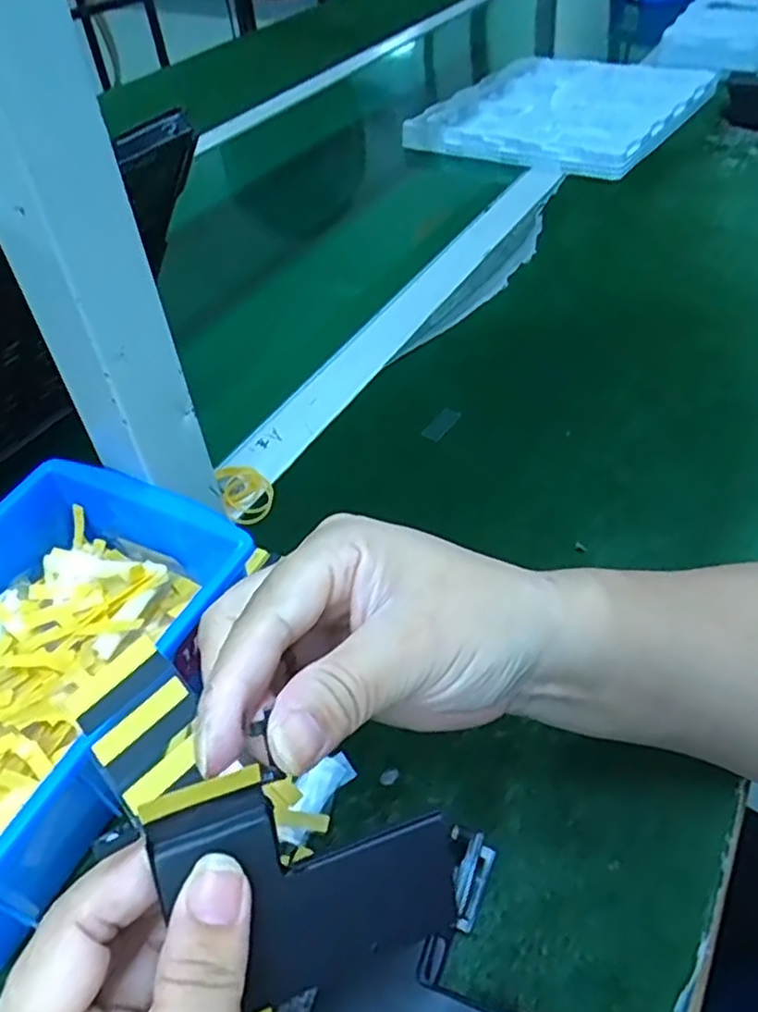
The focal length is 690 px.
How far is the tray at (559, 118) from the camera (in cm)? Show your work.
Edge pixels: (403, 146), (717, 77)
Physical size ≈ 39.2 cm
Apparent size = √((717 − 403)² + (146 − 77)²) = 321 px
Depth = focal length × physical size ÷ apparent size = 690 × 39.2 ÷ 321 = 84.3 cm
